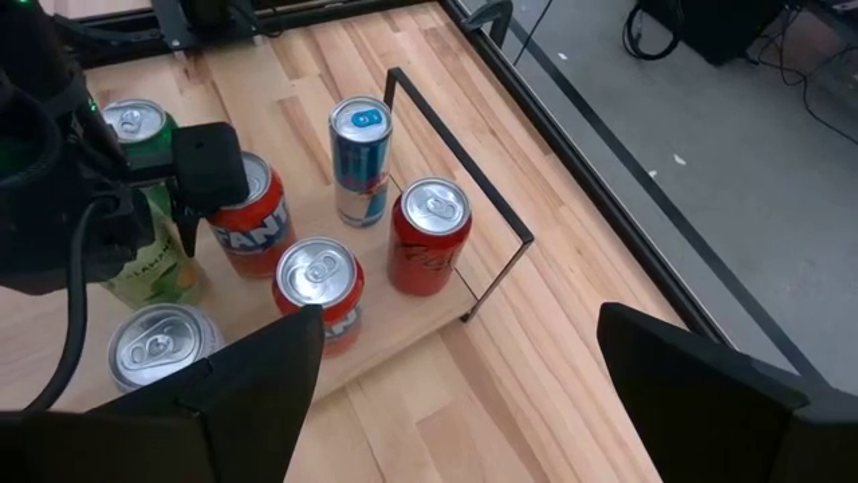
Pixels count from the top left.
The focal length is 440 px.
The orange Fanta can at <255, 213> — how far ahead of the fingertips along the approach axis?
8.6 inches
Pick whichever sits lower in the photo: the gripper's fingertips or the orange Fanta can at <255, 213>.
the gripper's fingertips
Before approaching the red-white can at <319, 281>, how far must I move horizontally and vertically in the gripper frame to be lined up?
3.3 inches left and 2.9 inches down
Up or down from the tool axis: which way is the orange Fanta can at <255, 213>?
down
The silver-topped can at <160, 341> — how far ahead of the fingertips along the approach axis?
5.3 inches
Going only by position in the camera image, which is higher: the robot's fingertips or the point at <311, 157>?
the point at <311, 157>
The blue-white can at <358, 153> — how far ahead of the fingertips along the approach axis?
10.6 inches
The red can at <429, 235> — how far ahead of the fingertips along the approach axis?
8.6 inches
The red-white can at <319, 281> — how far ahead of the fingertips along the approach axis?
7.0 inches
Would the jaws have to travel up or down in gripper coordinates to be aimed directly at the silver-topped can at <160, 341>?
down
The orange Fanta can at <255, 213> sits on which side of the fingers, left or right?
left
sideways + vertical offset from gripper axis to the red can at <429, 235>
0.3 inches left and 2.2 inches down
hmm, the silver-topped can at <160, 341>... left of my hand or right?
left
